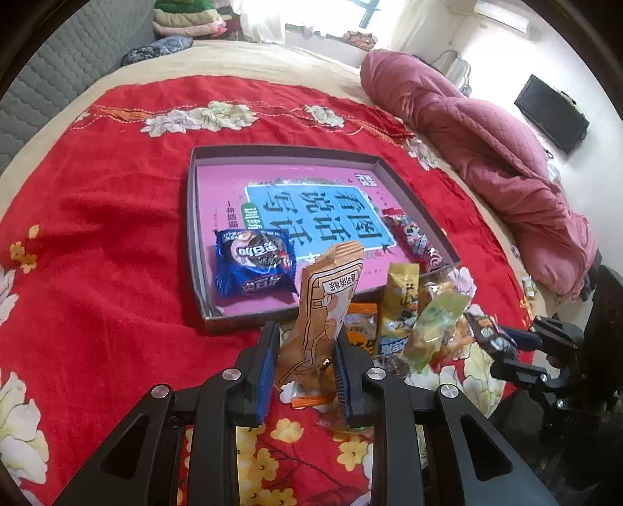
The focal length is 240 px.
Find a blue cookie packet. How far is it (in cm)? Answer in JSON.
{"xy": [253, 267], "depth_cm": 18.3}
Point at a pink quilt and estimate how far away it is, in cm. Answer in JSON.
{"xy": [487, 156], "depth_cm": 54.5}
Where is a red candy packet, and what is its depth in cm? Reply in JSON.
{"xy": [413, 239], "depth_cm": 27.9}
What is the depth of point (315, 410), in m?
0.161
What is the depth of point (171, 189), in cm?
22.9
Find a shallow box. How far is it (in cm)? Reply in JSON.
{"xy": [234, 321], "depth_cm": 15.6}
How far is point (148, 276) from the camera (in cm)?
17.6
